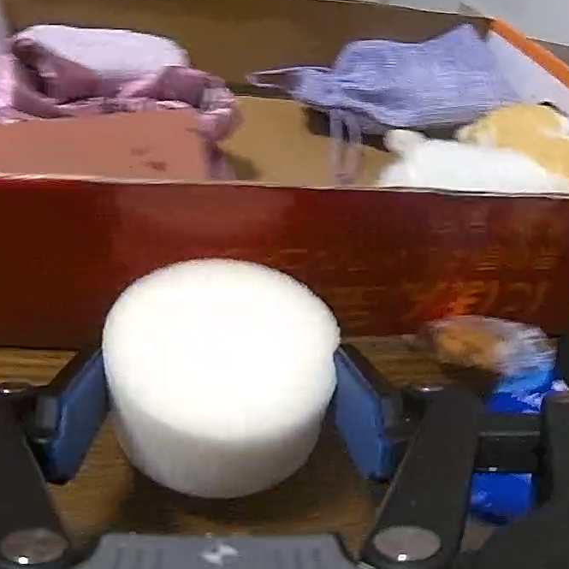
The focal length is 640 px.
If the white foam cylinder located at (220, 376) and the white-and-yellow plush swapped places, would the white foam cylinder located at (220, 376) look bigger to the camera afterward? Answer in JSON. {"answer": "no"}
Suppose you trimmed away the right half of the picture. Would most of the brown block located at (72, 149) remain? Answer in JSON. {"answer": "yes"}
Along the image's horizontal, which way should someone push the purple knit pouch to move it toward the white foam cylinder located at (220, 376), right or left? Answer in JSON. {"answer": "left"}
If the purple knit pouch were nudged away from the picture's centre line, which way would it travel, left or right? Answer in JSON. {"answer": "right"}
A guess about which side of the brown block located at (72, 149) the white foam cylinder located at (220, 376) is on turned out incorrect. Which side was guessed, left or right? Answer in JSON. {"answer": "left"}
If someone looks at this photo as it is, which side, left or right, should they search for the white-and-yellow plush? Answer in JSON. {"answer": "right"}
